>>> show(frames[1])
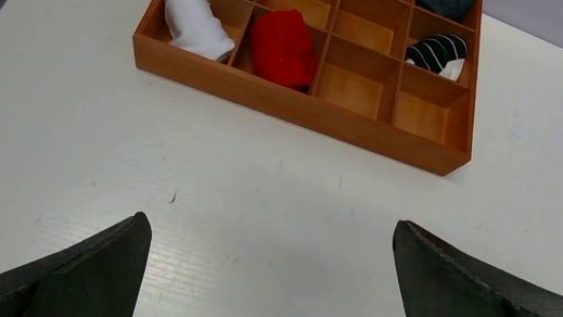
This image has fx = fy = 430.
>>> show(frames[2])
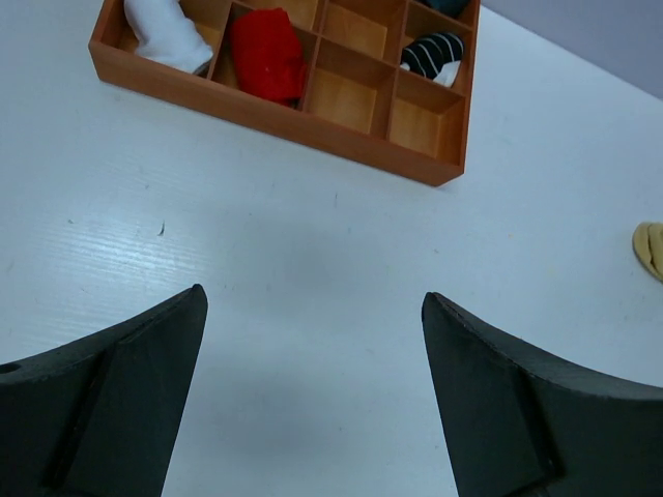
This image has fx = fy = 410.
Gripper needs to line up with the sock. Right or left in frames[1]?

left

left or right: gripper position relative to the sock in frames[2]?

left

